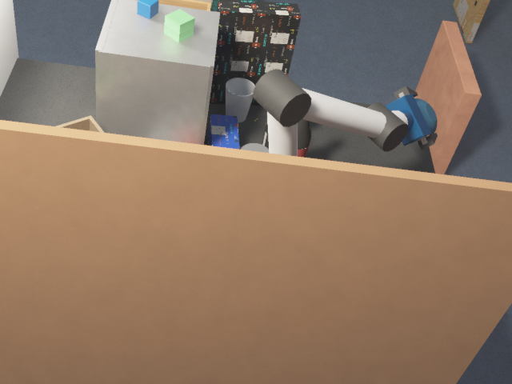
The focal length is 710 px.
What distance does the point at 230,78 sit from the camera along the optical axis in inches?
70.98

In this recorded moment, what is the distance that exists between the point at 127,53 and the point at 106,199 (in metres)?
0.40

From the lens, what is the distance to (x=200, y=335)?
1425 millimetres

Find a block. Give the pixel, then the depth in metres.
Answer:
(147, 8), 1.505 metres

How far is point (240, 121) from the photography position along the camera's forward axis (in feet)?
5.96

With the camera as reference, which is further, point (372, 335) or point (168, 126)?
point (168, 126)

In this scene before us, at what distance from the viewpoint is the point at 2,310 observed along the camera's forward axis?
1373 mm

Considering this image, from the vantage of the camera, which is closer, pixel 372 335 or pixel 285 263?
pixel 285 263

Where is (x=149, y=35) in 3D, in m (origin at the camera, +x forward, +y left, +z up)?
(1.480, 0.224, 0.328)

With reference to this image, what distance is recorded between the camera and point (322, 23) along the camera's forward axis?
3.99 meters

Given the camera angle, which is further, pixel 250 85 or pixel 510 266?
pixel 250 85

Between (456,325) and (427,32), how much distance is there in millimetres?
3021

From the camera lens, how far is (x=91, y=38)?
3562 millimetres

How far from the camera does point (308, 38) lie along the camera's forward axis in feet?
12.68

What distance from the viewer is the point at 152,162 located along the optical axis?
108.7 cm

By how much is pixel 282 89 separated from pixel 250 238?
26.4cm

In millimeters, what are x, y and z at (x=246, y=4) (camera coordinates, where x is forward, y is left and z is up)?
(1694, 24, 450)

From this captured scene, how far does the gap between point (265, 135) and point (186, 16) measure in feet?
1.19

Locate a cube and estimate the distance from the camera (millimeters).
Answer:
(179, 26), 1448 millimeters
